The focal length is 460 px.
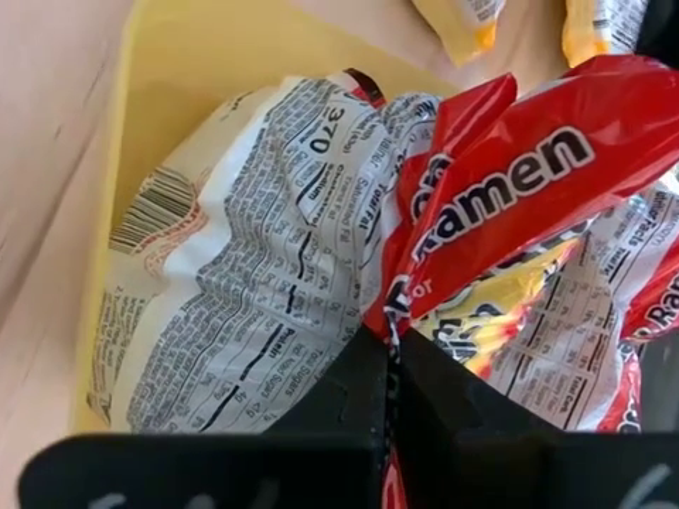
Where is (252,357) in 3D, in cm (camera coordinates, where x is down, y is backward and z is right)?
(2.4, -10.6, -2.0)

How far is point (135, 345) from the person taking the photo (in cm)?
11.1

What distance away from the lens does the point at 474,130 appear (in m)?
0.11

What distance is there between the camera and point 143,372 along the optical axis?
109 mm

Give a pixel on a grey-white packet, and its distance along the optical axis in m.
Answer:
(235, 242), 0.114 m

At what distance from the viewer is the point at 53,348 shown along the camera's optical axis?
148mm

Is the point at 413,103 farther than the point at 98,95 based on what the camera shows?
No

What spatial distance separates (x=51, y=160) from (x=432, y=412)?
136 millimetres

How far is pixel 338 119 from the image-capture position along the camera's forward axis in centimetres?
11.9

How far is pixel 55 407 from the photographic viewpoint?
0.494 ft

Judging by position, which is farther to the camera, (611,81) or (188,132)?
(188,132)

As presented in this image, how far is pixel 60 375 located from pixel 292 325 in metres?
0.09

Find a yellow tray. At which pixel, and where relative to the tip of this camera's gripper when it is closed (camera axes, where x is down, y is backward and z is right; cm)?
(164, 85), offset (-7.6, -4.6, -7.1)

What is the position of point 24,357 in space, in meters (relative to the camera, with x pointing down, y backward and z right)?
(0.032, -0.144, -0.099)

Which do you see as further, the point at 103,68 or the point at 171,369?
the point at 103,68

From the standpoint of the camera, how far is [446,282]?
0.10 m

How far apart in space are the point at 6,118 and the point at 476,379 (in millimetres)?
146

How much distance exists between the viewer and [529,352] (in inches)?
5.31

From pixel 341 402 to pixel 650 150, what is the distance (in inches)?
3.18
